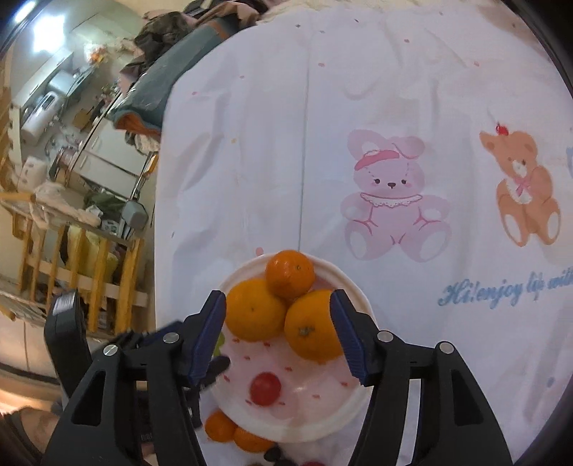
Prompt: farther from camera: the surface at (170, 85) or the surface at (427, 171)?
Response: the surface at (170, 85)

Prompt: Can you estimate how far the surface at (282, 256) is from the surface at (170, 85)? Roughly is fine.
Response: 41 cm

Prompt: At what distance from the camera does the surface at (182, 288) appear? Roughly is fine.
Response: 27 cm

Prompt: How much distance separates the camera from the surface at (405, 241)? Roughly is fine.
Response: 18 cm

